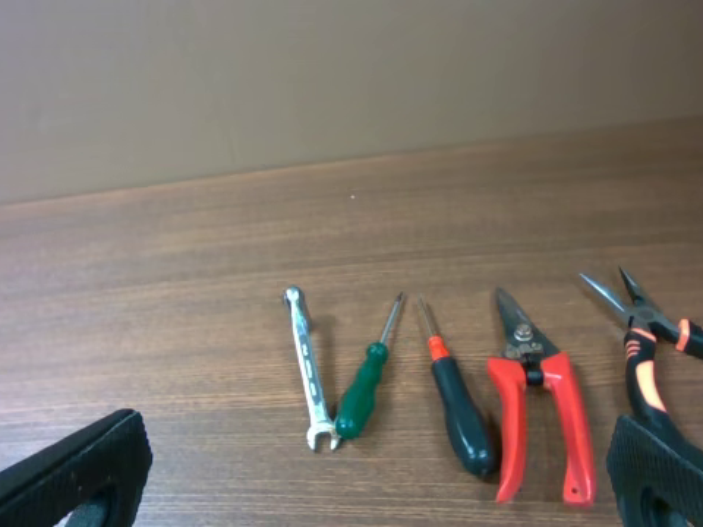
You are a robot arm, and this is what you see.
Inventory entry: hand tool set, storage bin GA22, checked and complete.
Q1. how much deeper in the frame is the spot at column 506, row 133 than the spot at column 125, row 504
Give it in metres.
A1. 0.49 m farther.

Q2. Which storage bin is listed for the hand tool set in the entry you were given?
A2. Bin GA22

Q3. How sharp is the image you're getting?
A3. Slightly soft, but clear enough

Q4. Camera-to-wrench at pixel column 305, row 365 range, in metres?
A4. Estimated at 0.32 m.

Q5. Tell me if the spot at column 447, row 299 is nearer to the camera than 0.77 m. (Y/N)
A5. Y

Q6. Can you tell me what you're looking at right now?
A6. I see a row of hand tools, including a wrench, screwdrivers, red-handled cutters and pliers, laid out on a brown wood-grain surface in front of a plain wall.

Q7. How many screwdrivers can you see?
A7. There are two screwdrivers.

